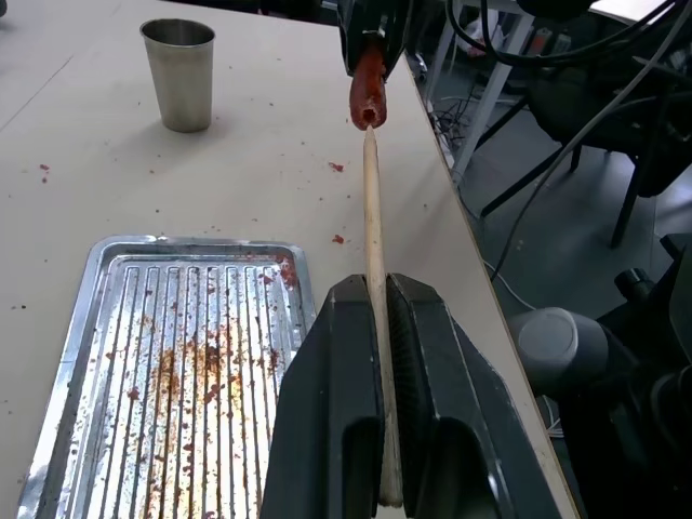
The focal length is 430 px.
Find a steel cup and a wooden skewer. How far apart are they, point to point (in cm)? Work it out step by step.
Steel cup: at (181, 72), depth ~ 36.1 cm
Wooden skewer: at (373, 248), depth ~ 10.3 cm
Gap across the image ~ 21.3 cm
Depth gap = 36.1 - 10.3 = 25.8 cm
Distance = sqrt(gap across the image**2 + depth gap**2) = sqrt(21.3**2 + 25.8**2) = 33.5 cm
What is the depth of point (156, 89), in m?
0.381
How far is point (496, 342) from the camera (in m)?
0.277
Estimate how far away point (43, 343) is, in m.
0.232
